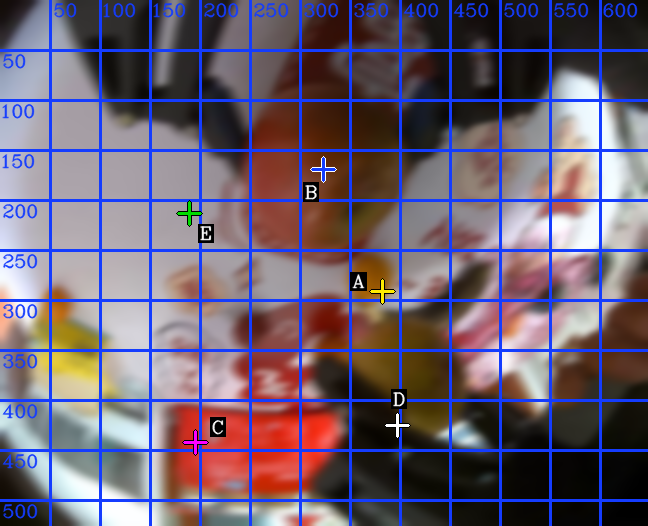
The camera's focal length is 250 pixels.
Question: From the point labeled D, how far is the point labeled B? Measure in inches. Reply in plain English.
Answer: My estimate is 3.6in.

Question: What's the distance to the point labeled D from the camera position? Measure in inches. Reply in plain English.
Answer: About 2.6in from the camera.

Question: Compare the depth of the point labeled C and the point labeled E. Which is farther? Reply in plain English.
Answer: The point labeled C is farther.

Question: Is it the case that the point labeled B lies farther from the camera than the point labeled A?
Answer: no

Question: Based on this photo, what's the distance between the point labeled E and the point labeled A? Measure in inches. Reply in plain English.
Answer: Best guess: 5.8in.

